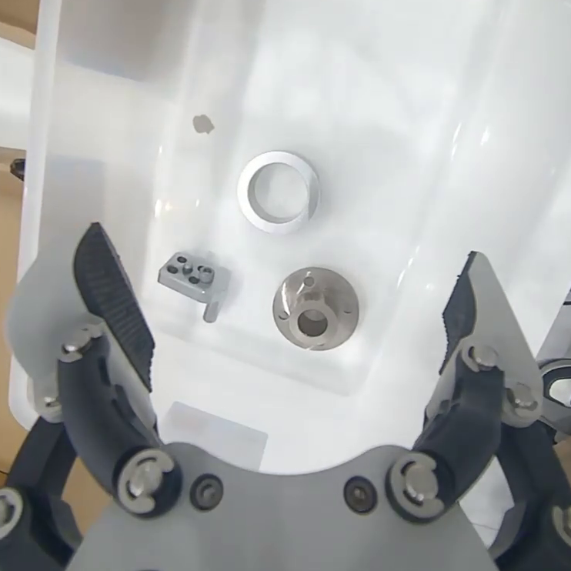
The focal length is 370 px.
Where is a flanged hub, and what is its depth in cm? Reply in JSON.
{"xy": [315, 309], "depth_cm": 22.7}
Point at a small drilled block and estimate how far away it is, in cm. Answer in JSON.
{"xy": [194, 278], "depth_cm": 23.6}
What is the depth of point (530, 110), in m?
0.195
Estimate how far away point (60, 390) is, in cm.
7.6
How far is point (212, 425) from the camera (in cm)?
20.4
